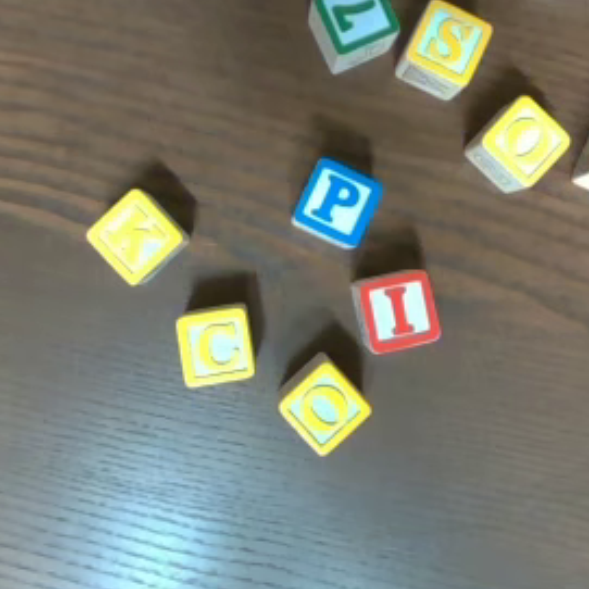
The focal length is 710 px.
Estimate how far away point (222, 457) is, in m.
0.325
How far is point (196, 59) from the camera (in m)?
0.329
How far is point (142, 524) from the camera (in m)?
0.323
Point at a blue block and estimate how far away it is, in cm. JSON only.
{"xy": [342, 196], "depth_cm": 29.9}
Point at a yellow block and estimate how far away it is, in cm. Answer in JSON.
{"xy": [211, 331], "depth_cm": 29.6}
